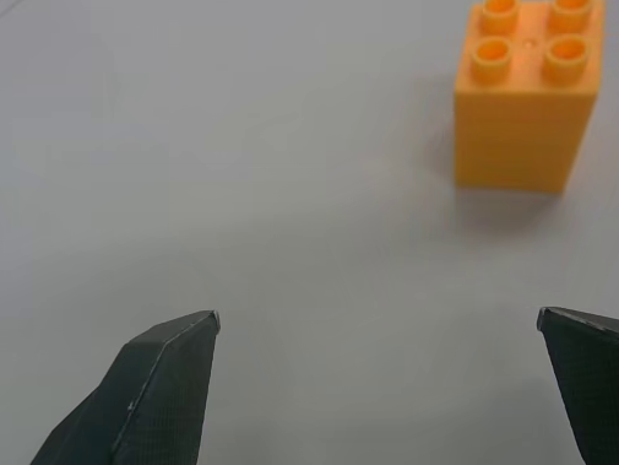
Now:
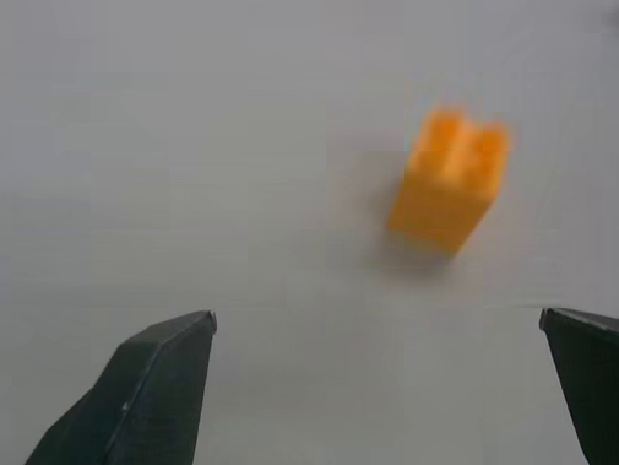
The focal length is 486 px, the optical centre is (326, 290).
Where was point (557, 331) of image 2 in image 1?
on the gripper
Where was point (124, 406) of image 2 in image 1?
on the gripper
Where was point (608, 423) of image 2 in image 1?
on the gripper
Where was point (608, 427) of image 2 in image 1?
on the gripper
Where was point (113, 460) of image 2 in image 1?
on the gripper
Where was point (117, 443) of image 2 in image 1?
on the gripper
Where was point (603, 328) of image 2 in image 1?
on the gripper
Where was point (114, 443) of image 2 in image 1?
on the gripper
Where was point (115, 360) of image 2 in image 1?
on the gripper
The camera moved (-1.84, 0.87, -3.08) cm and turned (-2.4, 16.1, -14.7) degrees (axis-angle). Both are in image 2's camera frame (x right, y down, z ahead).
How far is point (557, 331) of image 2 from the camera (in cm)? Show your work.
Same point in image 1: it moves with the camera, so can't triangulate
Depth: about 9.4 cm
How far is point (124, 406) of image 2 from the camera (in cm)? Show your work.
Same point in image 1: it moves with the camera, so can't triangulate
Depth: about 6.1 cm
